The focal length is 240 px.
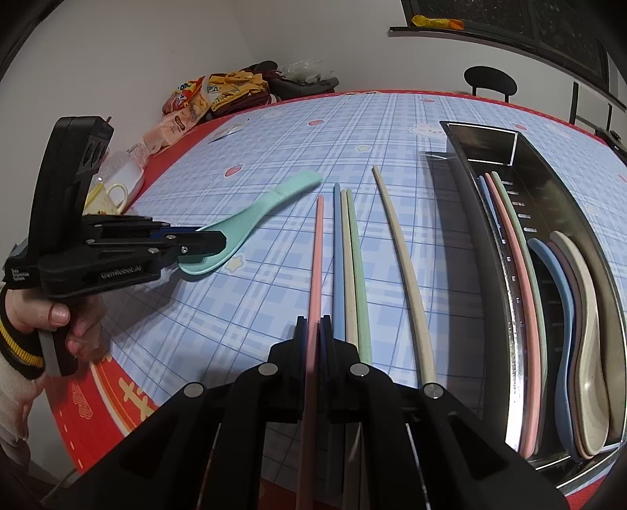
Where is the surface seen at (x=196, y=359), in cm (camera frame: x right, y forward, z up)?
(-7.7, 13.7, -6.5)

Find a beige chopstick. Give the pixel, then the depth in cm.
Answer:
[404, 259], 14.3 cm

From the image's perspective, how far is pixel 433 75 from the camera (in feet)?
2.604

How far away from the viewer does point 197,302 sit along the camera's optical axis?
0.168 metres

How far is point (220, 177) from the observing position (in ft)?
0.985

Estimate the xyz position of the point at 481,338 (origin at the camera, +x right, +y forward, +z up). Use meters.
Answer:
(0.092, 0.102, -0.042)

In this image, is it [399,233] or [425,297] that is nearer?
[425,297]

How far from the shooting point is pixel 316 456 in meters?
0.086

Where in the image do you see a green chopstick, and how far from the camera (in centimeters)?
[359,275], 14.6 centimeters

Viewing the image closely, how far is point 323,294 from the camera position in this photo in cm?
14.7

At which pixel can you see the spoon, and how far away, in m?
[251, 216], 0.195 m

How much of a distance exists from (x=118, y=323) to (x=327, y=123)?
387 millimetres

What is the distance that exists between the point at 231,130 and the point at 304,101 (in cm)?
18.6

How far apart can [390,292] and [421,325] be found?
3.0 centimetres

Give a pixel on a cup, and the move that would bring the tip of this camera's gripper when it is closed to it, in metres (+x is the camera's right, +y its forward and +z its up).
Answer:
[114,196], offset (-0.340, 0.170, 0.147)

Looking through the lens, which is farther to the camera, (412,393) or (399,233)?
(399,233)

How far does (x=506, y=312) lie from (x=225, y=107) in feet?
2.988

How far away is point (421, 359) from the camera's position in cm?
10.3

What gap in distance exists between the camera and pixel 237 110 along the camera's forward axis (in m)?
0.700

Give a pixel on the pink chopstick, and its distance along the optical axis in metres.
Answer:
(316, 267), 0.159 metres

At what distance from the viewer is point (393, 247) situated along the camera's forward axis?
0.156 metres

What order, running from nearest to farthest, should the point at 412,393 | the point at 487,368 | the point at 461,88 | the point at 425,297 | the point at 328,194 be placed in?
the point at 412,393, the point at 487,368, the point at 425,297, the point at 328,194, the point at 461,88

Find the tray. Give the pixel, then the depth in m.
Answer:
(478, 130), 0.170 m
